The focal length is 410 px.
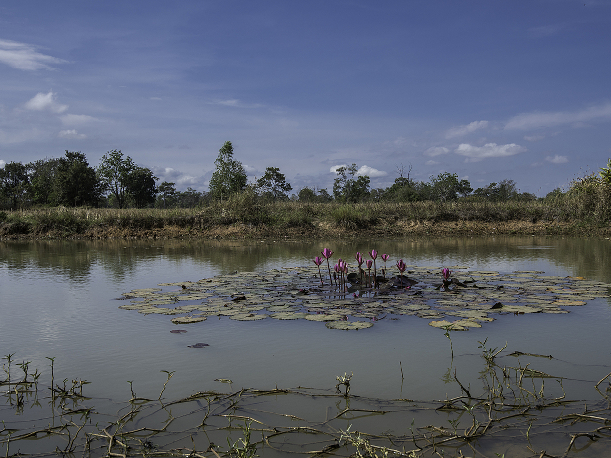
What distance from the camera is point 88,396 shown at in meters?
2.46

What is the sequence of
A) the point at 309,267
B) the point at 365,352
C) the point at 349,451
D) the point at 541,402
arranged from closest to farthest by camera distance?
the point at 349,451 → the point at 541,402 → the point at 365,352 → the point at 309,267

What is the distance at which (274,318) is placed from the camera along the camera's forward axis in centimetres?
409

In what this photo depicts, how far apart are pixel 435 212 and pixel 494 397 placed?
1773 cm

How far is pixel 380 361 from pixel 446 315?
1.38 m

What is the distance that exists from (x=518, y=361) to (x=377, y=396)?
1.16m

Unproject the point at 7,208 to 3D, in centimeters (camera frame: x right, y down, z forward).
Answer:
(-2026, -142, 2831)

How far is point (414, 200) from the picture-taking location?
1197 inches

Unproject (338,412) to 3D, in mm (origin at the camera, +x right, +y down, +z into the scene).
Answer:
(174, 978, 2201)

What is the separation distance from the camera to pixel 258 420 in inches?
83.7

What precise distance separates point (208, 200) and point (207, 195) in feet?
101

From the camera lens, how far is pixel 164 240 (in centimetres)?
1732

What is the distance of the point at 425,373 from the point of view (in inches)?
106

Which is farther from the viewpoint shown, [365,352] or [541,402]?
[365,352]

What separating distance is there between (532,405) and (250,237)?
52.1 ft

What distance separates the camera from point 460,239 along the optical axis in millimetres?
15618

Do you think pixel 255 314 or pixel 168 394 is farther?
pixel 255 314

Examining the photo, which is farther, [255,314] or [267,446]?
[255,314]

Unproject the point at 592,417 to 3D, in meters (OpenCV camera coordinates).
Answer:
(1.43, 0.94, 2.04)

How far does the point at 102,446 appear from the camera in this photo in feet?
6.38

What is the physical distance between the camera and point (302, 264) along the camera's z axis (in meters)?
8.37

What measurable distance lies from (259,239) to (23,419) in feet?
48.7

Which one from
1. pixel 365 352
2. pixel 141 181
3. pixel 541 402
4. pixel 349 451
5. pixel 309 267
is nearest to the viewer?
pixel 349 451
